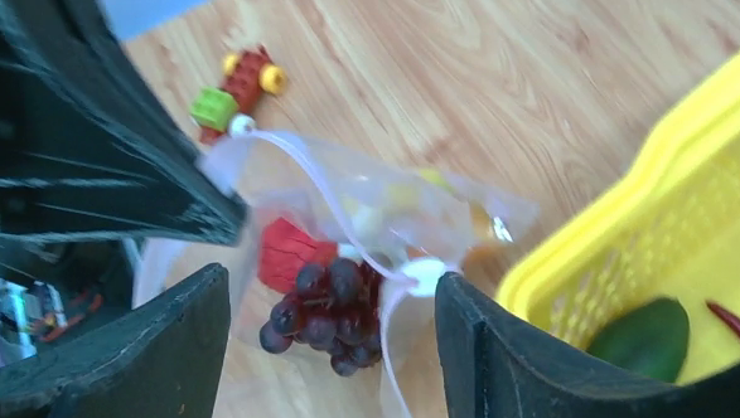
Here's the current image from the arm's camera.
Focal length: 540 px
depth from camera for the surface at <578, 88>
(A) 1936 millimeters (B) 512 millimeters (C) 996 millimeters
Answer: (B) 512 millimeters
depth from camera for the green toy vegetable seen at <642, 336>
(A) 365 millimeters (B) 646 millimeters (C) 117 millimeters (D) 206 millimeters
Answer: (A) 365 millimeters
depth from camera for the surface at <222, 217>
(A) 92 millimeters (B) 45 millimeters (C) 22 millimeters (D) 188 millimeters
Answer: (D) 188 millimeters
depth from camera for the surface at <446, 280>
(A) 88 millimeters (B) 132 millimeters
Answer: (B) 132 millimeters
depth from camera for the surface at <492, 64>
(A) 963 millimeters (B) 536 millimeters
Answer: (B) 536 millimeters
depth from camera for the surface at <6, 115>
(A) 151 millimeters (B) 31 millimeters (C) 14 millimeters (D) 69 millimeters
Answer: (A) 151 millimeters
